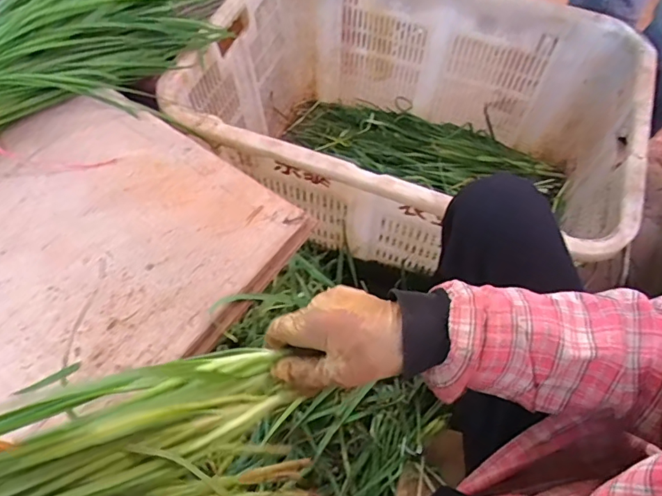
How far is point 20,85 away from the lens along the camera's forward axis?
0.565 meters

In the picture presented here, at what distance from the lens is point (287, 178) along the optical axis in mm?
730

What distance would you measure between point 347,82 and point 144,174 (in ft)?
2.035

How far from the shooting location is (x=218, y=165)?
0.594 meters

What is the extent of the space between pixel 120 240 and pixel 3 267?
119 millimetres

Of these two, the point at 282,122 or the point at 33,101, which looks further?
the point at 282,122

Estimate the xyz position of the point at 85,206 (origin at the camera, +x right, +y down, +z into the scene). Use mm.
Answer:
(-276, -47, 564)

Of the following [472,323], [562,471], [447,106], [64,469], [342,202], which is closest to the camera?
[64,469]

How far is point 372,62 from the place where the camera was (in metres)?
1.016

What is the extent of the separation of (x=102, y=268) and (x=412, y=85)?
0.739 meters

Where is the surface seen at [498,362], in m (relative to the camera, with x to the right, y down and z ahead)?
(0.120, 0.082, 0.356)

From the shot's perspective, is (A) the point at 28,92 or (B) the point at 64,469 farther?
(A) the point at 28,92

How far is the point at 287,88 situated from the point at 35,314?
0.732 metres

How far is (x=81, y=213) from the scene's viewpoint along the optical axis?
1.839 ft

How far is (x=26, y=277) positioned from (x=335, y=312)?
1.172ft

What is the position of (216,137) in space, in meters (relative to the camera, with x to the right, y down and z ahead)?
(-0.153, -0.149, 0.667)

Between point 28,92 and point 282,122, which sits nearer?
point 28,92

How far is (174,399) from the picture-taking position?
31.4 cm

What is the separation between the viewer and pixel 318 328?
350 millimetres

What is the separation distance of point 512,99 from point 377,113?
27.5 centimetres

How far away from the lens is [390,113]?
1.087 metres

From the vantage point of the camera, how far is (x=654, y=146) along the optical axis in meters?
1.085

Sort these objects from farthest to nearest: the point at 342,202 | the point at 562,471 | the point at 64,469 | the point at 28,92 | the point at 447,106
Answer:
the point at 447,106
the point at 342,202
the point at 28,92
the point at 562,471
the point at 64,469
